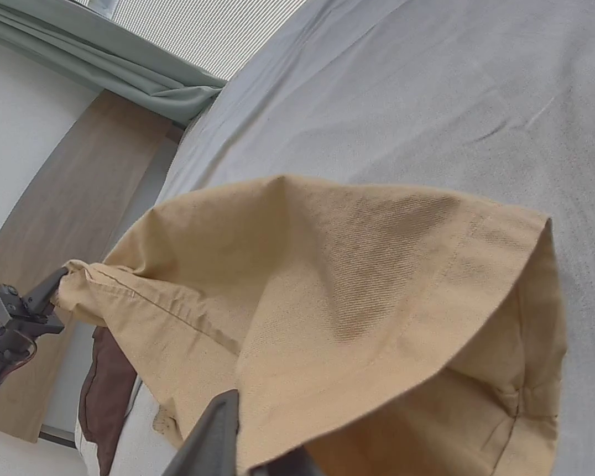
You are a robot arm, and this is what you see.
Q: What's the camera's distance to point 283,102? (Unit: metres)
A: 0.494 metres.
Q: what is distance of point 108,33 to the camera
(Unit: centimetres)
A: Its depth is about 86.5 centimetres.
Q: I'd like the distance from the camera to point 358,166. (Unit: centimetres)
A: Close to 26.7 centimetres.
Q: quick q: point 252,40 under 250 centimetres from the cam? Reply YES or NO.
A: YES.
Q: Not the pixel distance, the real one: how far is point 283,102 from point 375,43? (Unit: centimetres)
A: Just about 20.0 centimetres.
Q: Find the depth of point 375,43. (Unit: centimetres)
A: The depth is 34.6 centimetres.
